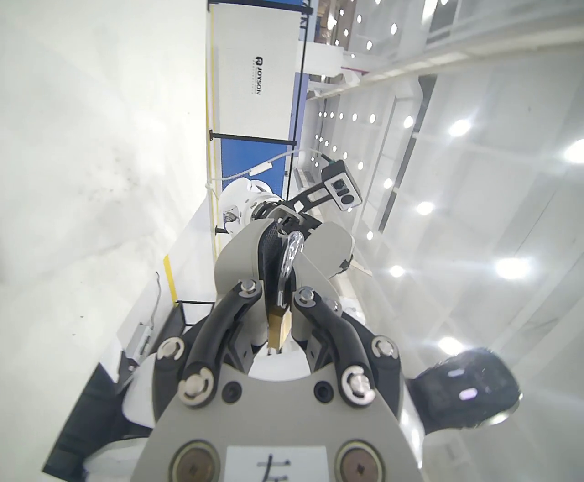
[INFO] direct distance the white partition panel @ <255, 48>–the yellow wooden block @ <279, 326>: 3331 millimetres
